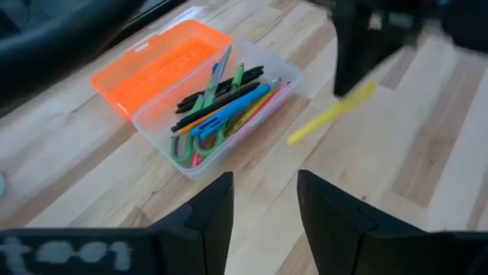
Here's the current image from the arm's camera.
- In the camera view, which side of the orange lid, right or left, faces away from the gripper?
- left
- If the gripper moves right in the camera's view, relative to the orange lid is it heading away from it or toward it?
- away from it
